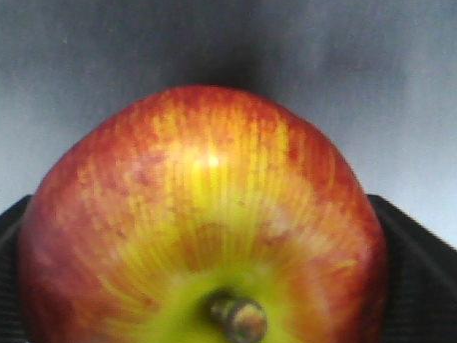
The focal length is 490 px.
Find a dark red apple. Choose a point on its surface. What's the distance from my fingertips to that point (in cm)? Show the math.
Where the fingertips would meet: pixel (203, 230), depth ≈ 12.0 cm
Dark red apple: pixel (206, 231), depth ≈ 8.4 cm
Ahead = object depth - fingertip depth = 8.4 - 12.0 = -3.6 cm
Right of the fingertips ≈ 0.0 cm
Down from the fingertips ≈ -0.9 cm
Straight-line distance = sqrt(ahead^2 + right^2 + down^2) = sqrt((-3.6)^2 + 0.0^2 + (-0.9)^2) = 3.7 cm
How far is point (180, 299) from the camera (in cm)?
8.5
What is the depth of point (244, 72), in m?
0.16
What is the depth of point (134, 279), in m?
0.08
